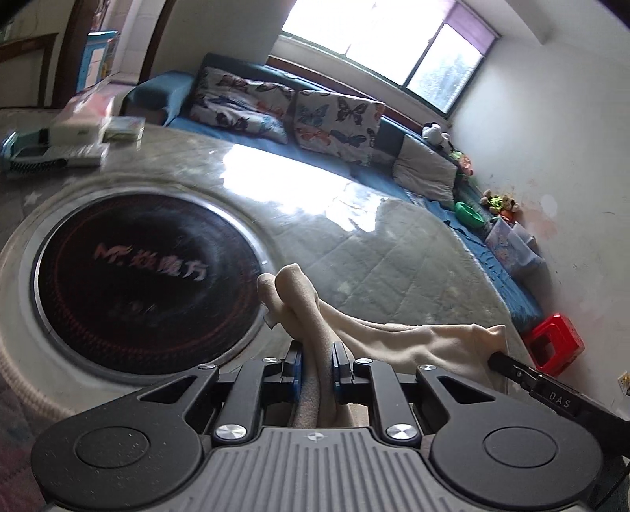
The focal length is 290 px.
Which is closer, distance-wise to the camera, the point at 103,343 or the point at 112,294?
the point at 103,343

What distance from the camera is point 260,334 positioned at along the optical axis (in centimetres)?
25.0

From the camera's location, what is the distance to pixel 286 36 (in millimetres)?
1954

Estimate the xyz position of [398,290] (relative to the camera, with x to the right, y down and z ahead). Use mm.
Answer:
(110, 18, 389)

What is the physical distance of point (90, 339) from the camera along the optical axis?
0.170m

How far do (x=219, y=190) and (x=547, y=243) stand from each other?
226.8cm

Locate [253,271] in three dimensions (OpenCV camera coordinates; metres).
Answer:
(-0.066, -0.006, 0.301)

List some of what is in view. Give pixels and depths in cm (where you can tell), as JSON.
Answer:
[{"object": "quilted table", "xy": [393, 268], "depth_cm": 42.9}, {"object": "cream garment", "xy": [398, 335]}, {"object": "round black cooktop", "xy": [145, 282], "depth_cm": 23.0}, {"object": "red stool", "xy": [554, 342], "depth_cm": 129.1}, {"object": "white box", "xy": [75, 127]}]

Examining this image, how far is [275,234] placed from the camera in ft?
1.176

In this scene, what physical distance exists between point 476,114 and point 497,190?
95.1cm

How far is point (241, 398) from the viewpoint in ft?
0.252

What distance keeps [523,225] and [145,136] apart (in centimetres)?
246.4

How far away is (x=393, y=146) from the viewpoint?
2070 millimetres

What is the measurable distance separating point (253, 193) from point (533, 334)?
5.945ft

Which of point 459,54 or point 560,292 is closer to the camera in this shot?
point 560,292

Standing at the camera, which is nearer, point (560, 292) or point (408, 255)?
point (408, 255)

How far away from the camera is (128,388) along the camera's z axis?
163 mm

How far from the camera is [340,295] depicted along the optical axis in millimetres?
330
